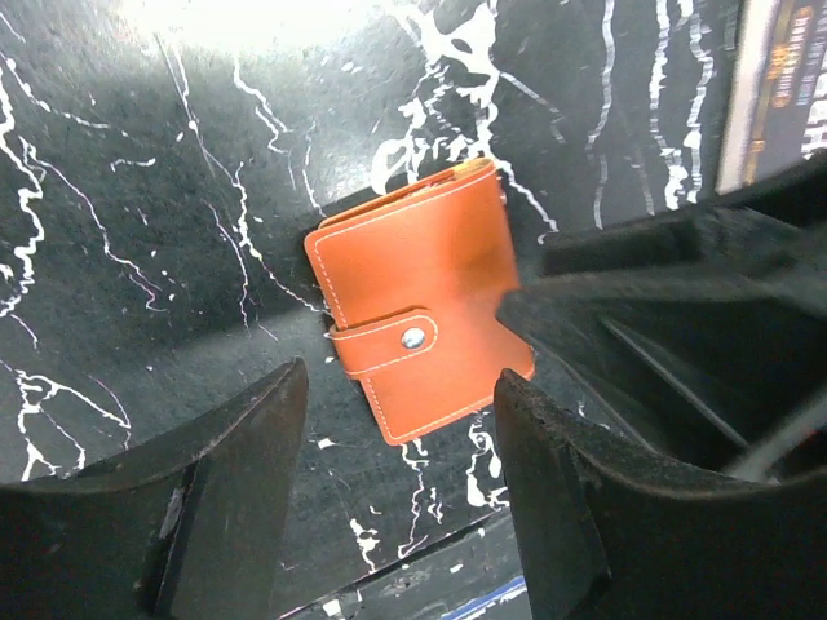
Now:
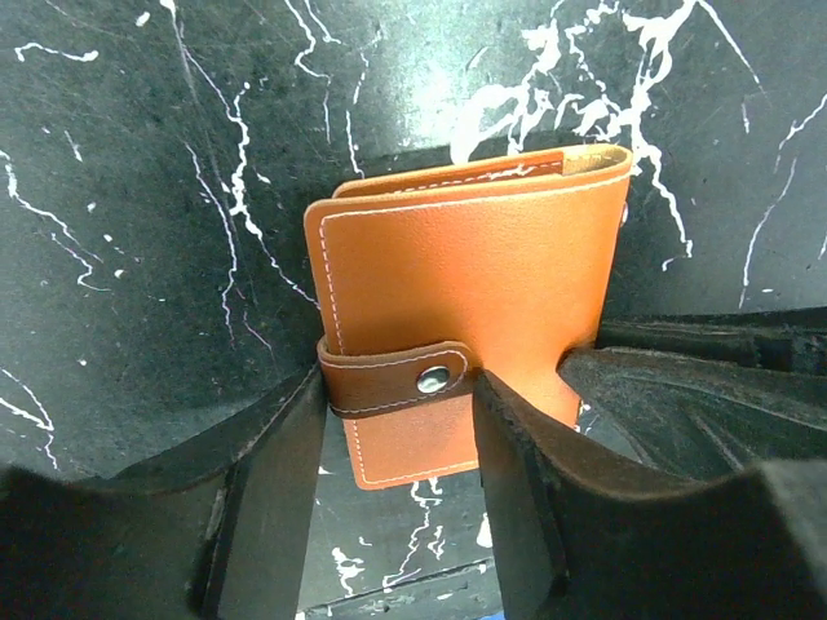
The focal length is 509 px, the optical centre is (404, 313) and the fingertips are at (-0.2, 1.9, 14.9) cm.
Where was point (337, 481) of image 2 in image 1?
[343, 451]
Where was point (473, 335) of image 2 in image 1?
[432, 301]
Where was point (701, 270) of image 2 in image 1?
[568, 239]
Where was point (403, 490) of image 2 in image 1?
[398, 453]
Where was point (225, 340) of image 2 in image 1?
[245, 337]
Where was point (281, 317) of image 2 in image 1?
[281, 314]
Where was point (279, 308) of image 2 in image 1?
[279, 307]
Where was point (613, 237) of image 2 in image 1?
[502, 213]
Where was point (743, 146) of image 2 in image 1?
[563, 152]
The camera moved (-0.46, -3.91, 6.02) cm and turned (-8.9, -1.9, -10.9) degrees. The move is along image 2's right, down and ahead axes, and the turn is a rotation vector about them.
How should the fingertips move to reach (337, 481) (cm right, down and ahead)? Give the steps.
Same point in image 1: (343, 451)
Lens distortion: small
Without the rotation = (343, 451) rotated by (8.9, 1.9, 10.9) degrees = (345, 357)
Disparity in y = 357 - 481 = -124 px
Pixels from centre = 357 - 313 = 44 px
Depth = (focal length * move down - pixels from centre * move ahead) / disparity = (509 * (-3.91) - 44 * 6.02) / (-124) = (-1990.19 - 264.88) / (-124) = -2255.07 / (-124) = 18.2 cm
Right of the camera = (x - centre x) * depth / focal length = (337 - 404) * 18.2 / 509 = -2.4 cm
Down from the camera = (y - centre y) * depth / focal length = (481 - 313) * 18.2 / 509 = 6.0 cm
From the fingertips = (right, down, depth) - fingertips = (-2.4, 6.0, 18.2) - (-0.2, 1.9, 14.9) = (-2.2, 4.1, 3.3) cm
Between the fingers? no
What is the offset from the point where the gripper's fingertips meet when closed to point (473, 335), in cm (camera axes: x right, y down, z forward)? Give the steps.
Same point in image 1: (432, 301)
Lens distortion: small
Without the rotation = (432, 301) rotated by (8.9, 1.9, 10.9) degrees = (459, 229)
Disparity in y = 229 - 335 = -106 px
Pixels from centre = 229 - 313 = -84 px
Depth = (focal length * move down - pixels from centre * move ahead) / disparity = (509 * (-3.91) - (-84) * 6.02) / (-106) = (-1990.19 - (-505.68)) / (-106) = -1484.51 / (-106) = 14.0 cm
Right of the camera = (x - centre x) * depth / focal length = (473 - 404) * 14.0 / 509 = 1.9 cm
Down from the camera = (y - centre y) * depth / focal length = (335 - 313) * 14.0 / 509 = 0.6 cm
From the fingertips = (right, down, depth) - fingertips = (1.9, 0.6, 14.0) - (-0.2, 1.9, 14.9) = (2.1, -1.3, -0.9) cm
Between the fingers? maybe
